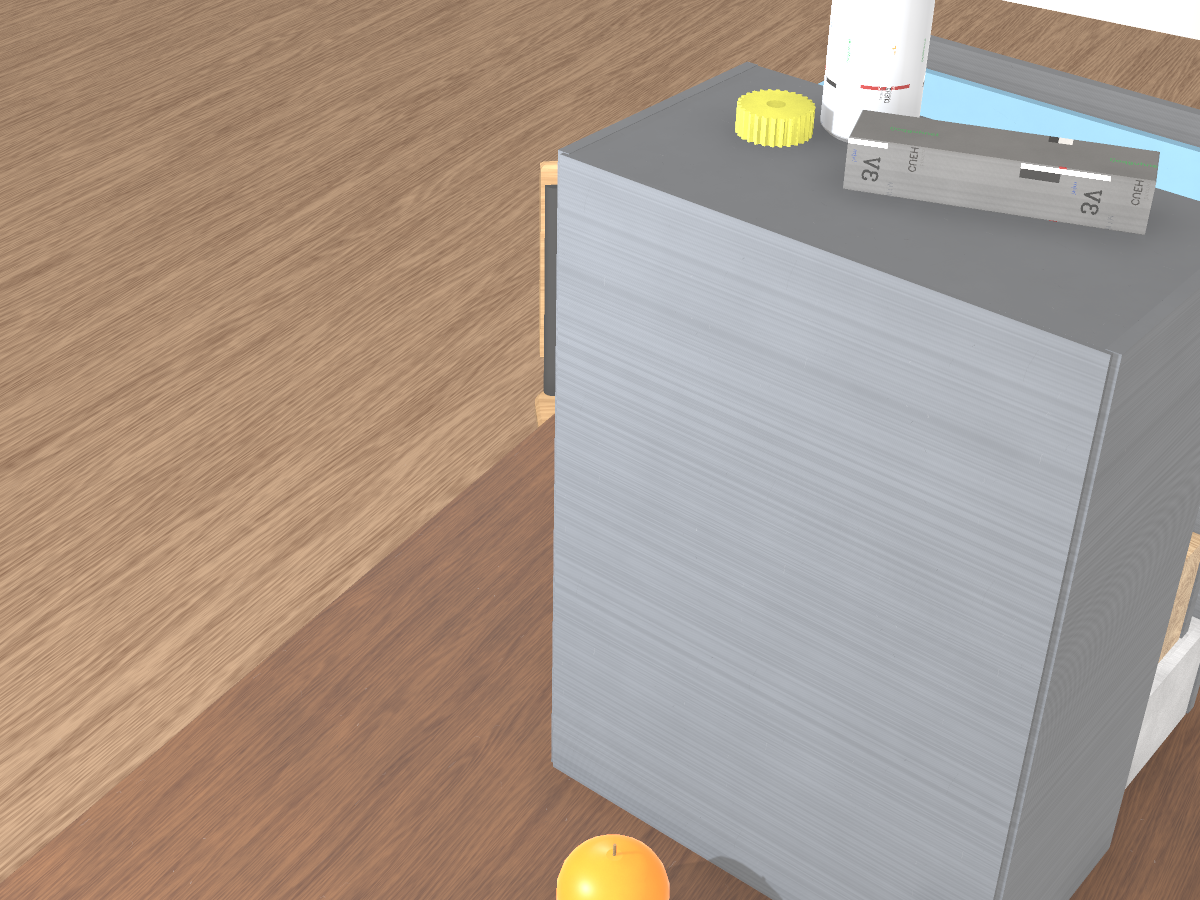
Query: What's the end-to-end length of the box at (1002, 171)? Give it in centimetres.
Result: 19 cm.
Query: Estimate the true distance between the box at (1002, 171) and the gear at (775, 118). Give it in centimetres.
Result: 16 cm.
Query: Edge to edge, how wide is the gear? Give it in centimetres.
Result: 5 cm.
